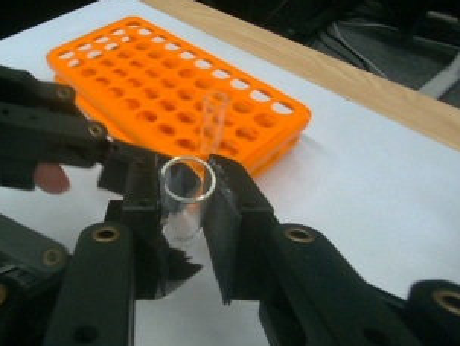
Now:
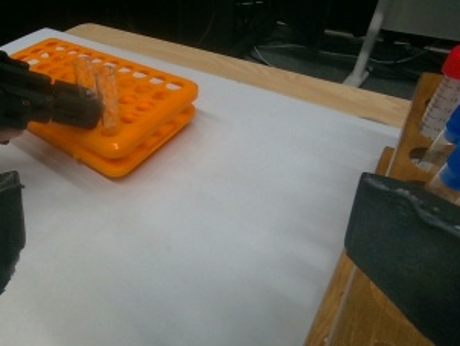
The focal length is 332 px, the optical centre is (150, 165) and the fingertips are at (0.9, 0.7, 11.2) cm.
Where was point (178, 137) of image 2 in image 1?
[273, 166]
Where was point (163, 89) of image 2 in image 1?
[269, 110]
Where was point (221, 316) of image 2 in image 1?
out of view
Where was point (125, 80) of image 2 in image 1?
[221, 89]
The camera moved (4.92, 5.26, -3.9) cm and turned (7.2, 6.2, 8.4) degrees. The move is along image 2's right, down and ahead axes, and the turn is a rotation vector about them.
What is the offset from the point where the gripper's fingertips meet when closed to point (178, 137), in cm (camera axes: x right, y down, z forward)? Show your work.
In image 1: (273, 166)
Lens distortion: small
With the camera's turn undone = (273, 166) rotated by (-7.2, -6.2, -8.4) degrees = (236, 192)
Parallax in x = 236 - 178 = 58 px
Pixels from centre = 236 - 150 = 86 px
Depth = (focal length × move right - pixels from centre × move ahead) / parallax = (332 × 4.92 - 86 × (-3.9)) / 58 = (1633.44 - (-335.4)) / 58 = 1968.84 / 58 = 33.9 cm
Right of the camera = (x - centre x) × depth / focal length = (178 - 150) × 33.9 / 332 = 2.9 cm
Down from the camera = (y - centre y) × depth / focal length = (137 - 165) × 33.9 / 332 = -2.9 cm
Offset = (right, down, depth) - fingertips = (2.9, -2.9, 33.9) - (0.9, 0.7, 11.2) = (2.0, -3.6, 22.7) cm
Between the fingers? no
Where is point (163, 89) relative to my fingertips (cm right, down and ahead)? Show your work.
In image 1: (269, 110)
Lens distortion: small
With the camera's turn undone = (269, 110) rotated by (-7.2, -6.2, -8.4) degrees = (223, 140)
Parallax in x = 223 - 163 = 60 px
Pixels from centre = 223 - 150 = 73 px
Depth = (focal length × move right - pixels from centre × move ahead) / parallax = (332 × 4.92 - 73 × (-3.9)) / 60 = (1633.44 - (-284.7)) / 60 = 1918.14 / 60 = 32.0 cm
Right of the camera = (x - centre x) × depth / focal length = (163 - 150) × 32.0 / 332 = 1.3 cm
Down from the camera = (y - centre y) × depth / focal length = (89 - 165) × 32.0 / 332 = -7.3 cm
Offset = (right, down, depth) - fingertips = (1.3, -7.3, 32.0) - (0.9, 0.7, 11.2) = (0.4, -8.0, 20.8) cm
Between the fingers? no
